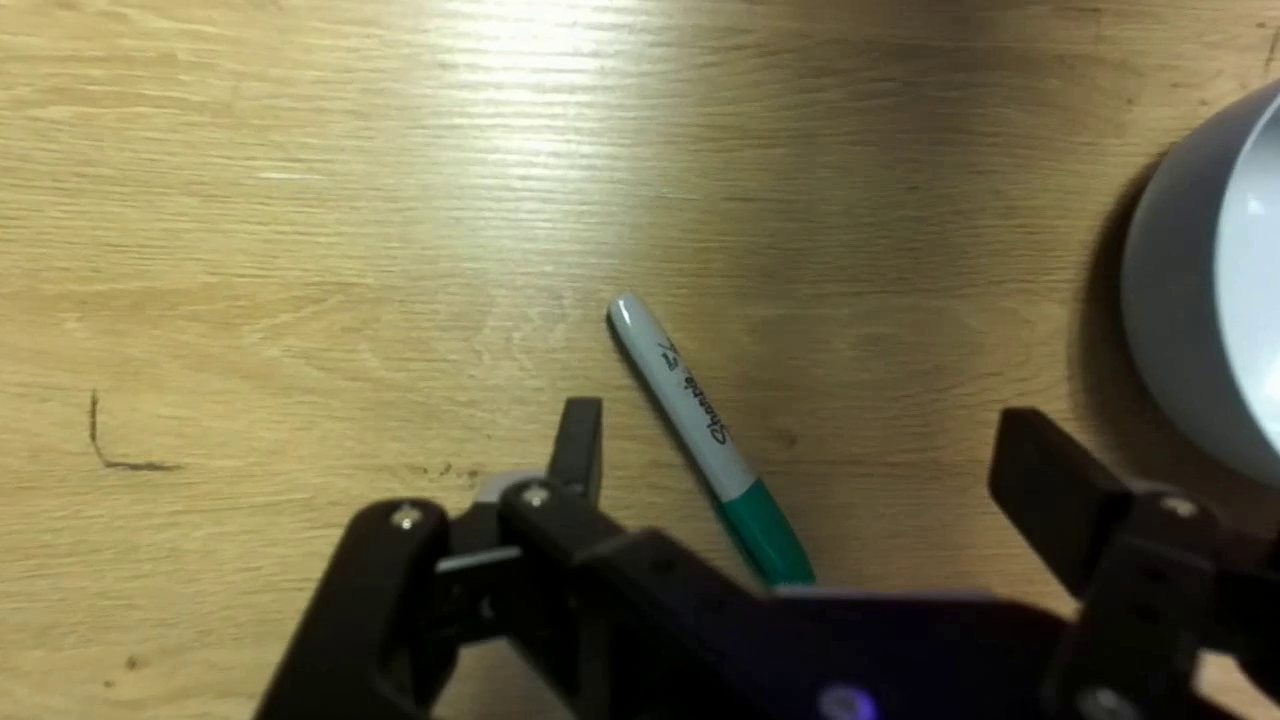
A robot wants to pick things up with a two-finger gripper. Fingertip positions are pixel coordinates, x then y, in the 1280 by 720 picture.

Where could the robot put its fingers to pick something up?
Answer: [[666, 465], [748, 417]]

